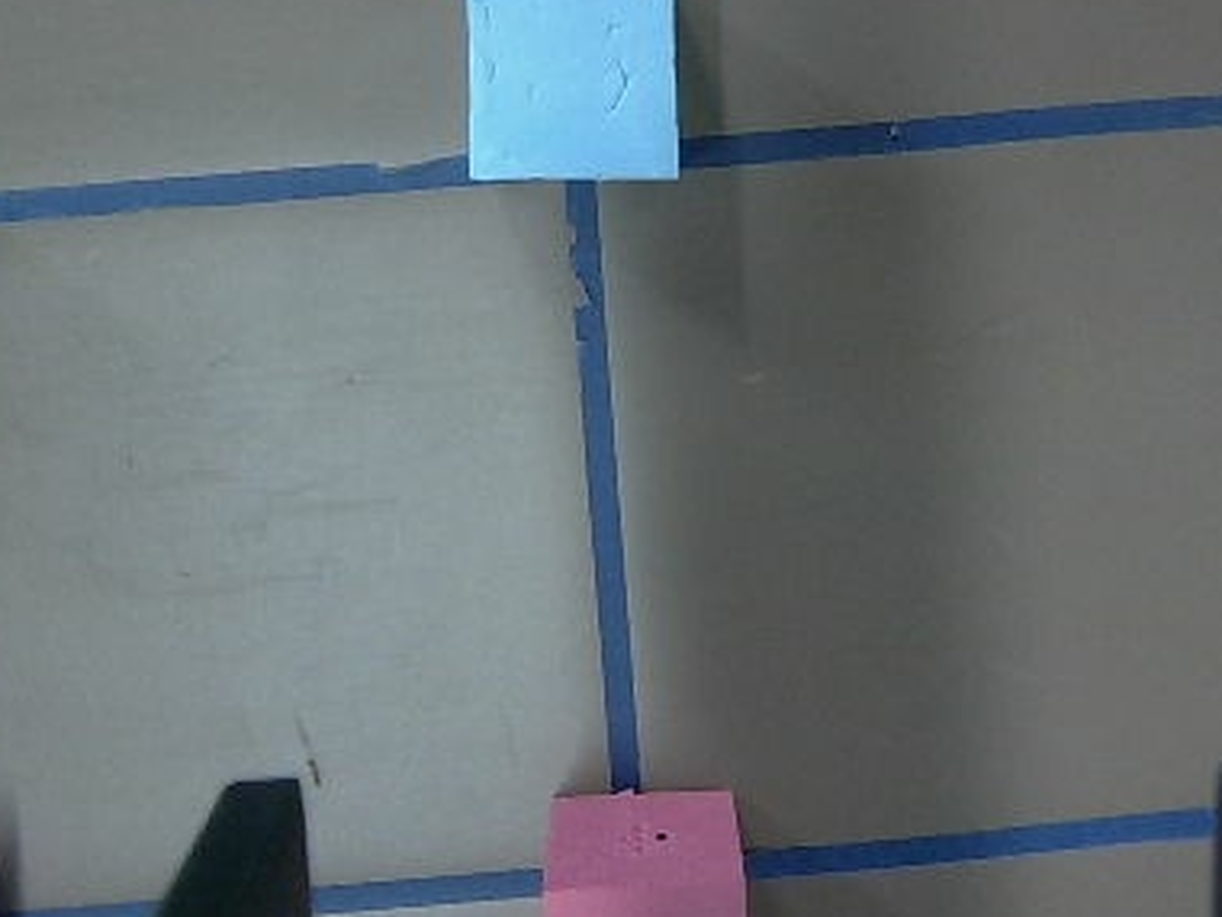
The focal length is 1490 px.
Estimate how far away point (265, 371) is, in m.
0.480
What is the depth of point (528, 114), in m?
0.414
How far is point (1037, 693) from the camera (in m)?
0.495
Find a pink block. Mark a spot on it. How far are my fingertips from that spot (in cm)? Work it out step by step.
Where the fingertips would meet: at (751, 805), depth ≈ 16.0 cm
Pink block: at (647, 908), depth ≈ 43.8 cm
Ahead = object depth - fingertip depth = 43.8 - 16.0 = 27.8 cm
Right of the fingertips ≈ -0.9 cm
Down from the fingertips ≈ 13.0 cm
Distance = sqrt(ahead^2 + right^2 + down^2) = sqrt(27.8^2 + (-0.9)^2 + 13.0^2) = 30.7 cm
